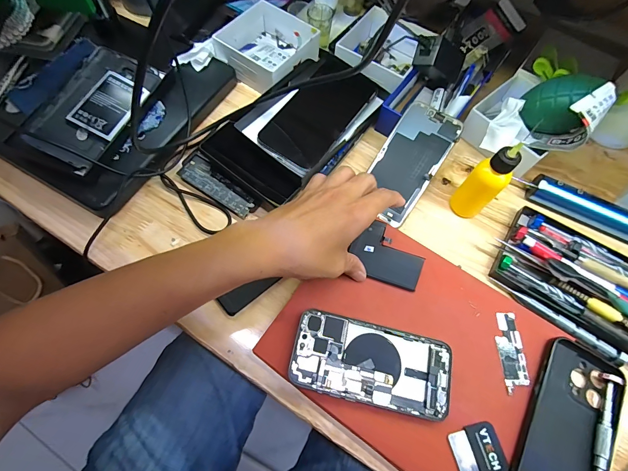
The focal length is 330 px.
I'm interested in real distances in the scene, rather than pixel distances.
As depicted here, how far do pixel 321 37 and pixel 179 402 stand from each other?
1.671 ft

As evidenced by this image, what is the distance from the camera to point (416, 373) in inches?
11.90

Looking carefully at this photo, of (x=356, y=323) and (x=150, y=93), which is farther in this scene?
(x=150, y=93)

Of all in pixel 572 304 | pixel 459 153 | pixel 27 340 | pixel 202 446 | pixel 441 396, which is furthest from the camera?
pixel 459 153

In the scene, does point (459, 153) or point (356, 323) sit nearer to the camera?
point (356, 323)

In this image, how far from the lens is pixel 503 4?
1.385 feet

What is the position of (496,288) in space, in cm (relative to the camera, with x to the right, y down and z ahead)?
(19.3, 5.7, 35.0)

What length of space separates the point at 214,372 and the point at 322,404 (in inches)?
6.23

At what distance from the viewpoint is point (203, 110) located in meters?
0.42

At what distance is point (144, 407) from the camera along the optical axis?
38.1 cm

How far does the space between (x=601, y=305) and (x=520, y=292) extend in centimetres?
7.4

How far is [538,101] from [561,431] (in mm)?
338

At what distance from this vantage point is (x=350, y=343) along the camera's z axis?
30.7 cm

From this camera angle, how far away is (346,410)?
28.5cm

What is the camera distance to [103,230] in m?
0.35

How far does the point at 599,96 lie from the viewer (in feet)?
1.12

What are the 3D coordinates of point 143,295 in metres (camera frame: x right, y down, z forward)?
(-0.126, 0.045, 0.236)

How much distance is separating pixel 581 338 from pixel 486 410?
0.12m

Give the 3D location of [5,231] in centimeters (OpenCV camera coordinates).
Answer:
(-72.6, -0.9, 74.5)

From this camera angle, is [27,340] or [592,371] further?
[592,371]

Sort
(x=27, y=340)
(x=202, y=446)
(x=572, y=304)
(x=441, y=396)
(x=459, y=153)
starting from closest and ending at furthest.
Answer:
(x=27, y=340), (x=441, y=396), (x=572, y=304), (x=202, y=446), (x=459, y=153)

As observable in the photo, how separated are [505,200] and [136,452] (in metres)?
0.52

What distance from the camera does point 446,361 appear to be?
30.3cm
